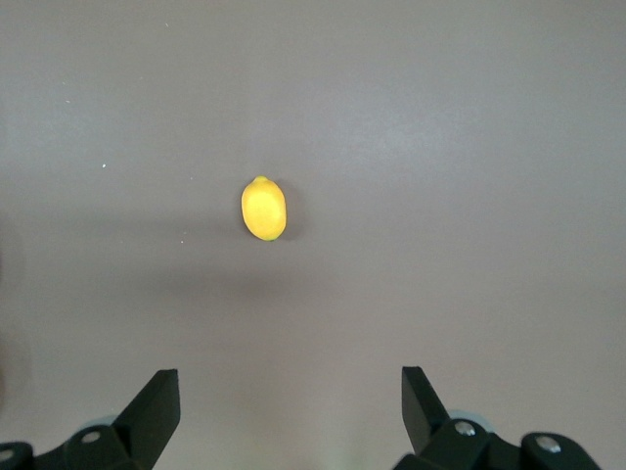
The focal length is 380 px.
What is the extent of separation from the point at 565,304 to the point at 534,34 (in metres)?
0.40

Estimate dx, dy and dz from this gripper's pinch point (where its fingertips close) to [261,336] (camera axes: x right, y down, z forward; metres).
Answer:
(-0.074, 0.098, 0.434)

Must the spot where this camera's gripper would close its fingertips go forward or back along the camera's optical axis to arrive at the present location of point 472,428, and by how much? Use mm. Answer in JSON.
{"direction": "back", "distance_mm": 62}

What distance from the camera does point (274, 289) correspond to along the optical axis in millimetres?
585

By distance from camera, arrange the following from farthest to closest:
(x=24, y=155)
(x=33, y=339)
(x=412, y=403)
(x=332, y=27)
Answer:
(x=33, y=339)
(x=24, y=155)
(x=332, y=27)
(x=412, y=403)

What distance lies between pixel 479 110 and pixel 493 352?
0.37 m

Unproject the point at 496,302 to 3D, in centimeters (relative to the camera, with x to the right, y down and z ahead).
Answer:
(28.0, 10.1, 58.2)

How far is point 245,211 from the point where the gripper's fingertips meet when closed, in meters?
0.38

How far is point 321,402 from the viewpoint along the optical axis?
2.021ft

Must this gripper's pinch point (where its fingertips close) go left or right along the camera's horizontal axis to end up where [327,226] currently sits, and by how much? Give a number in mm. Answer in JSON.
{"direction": "right", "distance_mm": 28}

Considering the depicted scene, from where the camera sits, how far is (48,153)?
0.55 m

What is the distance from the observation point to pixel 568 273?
1.879 ft

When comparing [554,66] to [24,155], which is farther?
[24,155]

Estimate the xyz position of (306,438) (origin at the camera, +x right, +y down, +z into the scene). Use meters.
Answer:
(-0.015, 0.336, 0.628)

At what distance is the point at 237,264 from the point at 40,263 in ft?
1.01

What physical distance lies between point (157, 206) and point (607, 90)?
66.7cm

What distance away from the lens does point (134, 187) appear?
0.56 metres

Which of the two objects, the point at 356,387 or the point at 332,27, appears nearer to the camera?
the point at 332,27

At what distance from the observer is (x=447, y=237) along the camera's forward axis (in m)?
0.57

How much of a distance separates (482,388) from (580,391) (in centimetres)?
15.8

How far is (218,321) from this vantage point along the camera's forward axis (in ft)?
1.95

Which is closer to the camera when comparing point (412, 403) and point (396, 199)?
point (412, 403)

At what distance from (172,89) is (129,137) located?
0.311 feet

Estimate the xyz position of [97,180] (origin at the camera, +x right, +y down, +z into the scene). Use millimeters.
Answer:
(-325, -83, 561)

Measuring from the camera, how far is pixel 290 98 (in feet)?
1.76

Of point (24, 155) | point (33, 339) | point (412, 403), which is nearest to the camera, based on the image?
point (412, 403)

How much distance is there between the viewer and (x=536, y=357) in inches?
23.50
